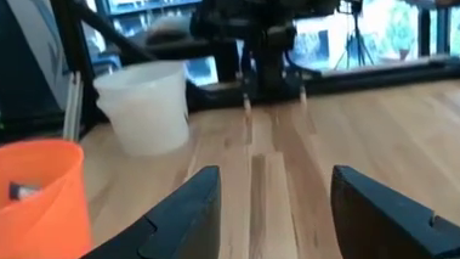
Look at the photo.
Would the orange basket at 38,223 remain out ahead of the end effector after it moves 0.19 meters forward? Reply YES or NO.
NO
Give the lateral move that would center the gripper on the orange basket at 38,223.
16.2 centimeters to the left
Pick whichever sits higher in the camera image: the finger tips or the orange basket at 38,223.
the finger tips
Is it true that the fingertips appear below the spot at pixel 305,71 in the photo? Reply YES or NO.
YES
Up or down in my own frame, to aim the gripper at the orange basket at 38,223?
down
